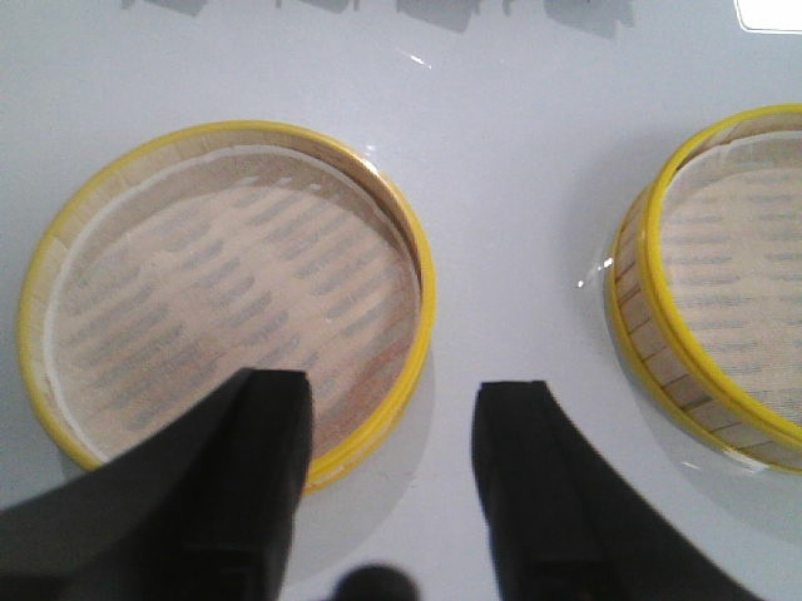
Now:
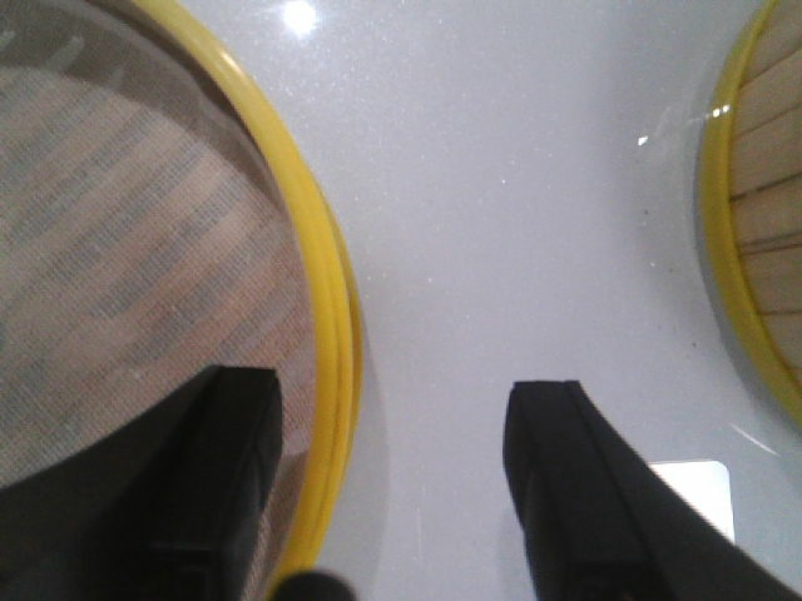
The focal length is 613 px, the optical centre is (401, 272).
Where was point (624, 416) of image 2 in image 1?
[564, 382]
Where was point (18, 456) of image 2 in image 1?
[268, 358]
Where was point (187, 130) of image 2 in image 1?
[363, 221]
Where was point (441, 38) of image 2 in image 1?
[478, 196]
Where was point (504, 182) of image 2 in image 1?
[506, 263]
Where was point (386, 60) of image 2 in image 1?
[451, 204]
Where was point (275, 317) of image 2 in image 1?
[395, 305]
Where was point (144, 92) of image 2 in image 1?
[347, 204]
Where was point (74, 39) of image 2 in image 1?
[320, 180]
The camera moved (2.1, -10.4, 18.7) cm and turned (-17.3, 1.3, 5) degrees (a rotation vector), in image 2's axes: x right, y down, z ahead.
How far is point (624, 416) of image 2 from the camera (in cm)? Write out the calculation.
In image 1: (564, 382)
Lens distortion: small
Without the rotation = (564, 382) rotated by (17.3, -1.3, -5) degrees = (549, 182)
Disparity in y = 182 - 416 = -234 px
Pixels from centre = 182 - 272 = -90 px
Depth = (focal length * move down - pixels from centre * move ahead) / disparity = (613 * (-10.4) - (-90) * 18.7) / (-234) = (-6375.2 - (-1683)) / (-234) = -4692.2 / (-234) = 20.1 cm
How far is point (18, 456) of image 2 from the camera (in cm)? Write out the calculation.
In image 1: (268, 358)
Lens distortion: small
Without the rotation = (268, 358) rotated by (17.3, -1.3, -5) degrees = (253, 184)
Disparity in y = 184 - 456 = -272 px
Pixels from centre = 184 - 272 = -88 px
Depth = (focal length * move down - pixels from centre * move ahead) / disparity = (613 * (-10.4) - (-88) * 18.7) / (-272) = (-6375.2 - (-1645.6)) / (-272) = -4729.6 / (-272) = 17.4 cm
